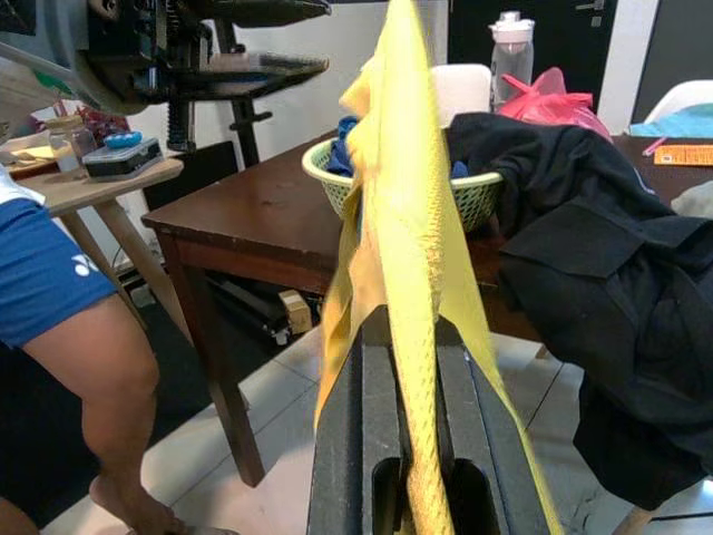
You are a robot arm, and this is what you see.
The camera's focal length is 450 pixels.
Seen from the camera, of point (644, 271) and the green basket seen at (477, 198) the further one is the green basket seen at (477, 198).
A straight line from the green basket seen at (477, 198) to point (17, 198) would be sixty-four centimetres long.
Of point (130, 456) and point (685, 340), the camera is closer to point (685, 340).
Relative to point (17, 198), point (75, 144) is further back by twenty-five centimetres.
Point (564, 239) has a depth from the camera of forty-five centimetres.
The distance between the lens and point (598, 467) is sixty-nine centimetres.
